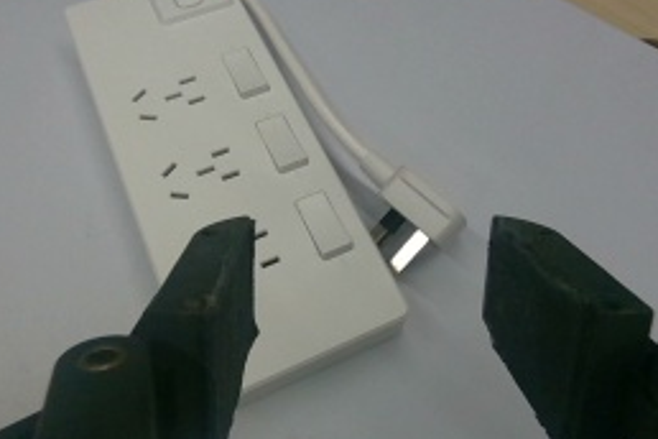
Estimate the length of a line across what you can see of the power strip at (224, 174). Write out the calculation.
Actual size: about 8.5 cm
Edges: (139, 221), (309, 128)
Size in the image = sqrt((309 - 139)^2 + (221 - 128)^2) = 194 px
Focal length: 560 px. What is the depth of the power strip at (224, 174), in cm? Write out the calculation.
Depth = focal length * actual size / size in the image = 560 * 8.5 / 194 = 24.5 cm
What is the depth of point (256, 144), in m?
0.248
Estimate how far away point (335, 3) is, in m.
0.323
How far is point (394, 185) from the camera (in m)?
0.231
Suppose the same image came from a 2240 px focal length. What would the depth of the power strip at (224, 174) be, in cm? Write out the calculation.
Depth = focal length * actual size / size in the image = 2240 * 8.5 / 194 = 98.1 cm
